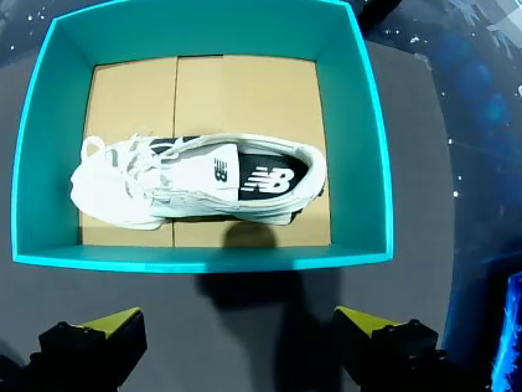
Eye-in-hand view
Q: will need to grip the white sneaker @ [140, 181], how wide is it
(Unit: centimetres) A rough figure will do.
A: It measures about 8 centimetres.
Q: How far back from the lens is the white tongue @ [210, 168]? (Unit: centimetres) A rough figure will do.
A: Estimated at 24 centimetres.
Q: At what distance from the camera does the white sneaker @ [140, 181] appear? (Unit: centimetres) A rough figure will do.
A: It's about 24 centimetres away.
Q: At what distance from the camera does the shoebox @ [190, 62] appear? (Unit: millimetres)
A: Roughly 339 millimetres.
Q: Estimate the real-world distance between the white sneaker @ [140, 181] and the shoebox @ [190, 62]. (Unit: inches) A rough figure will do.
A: ~9 inches
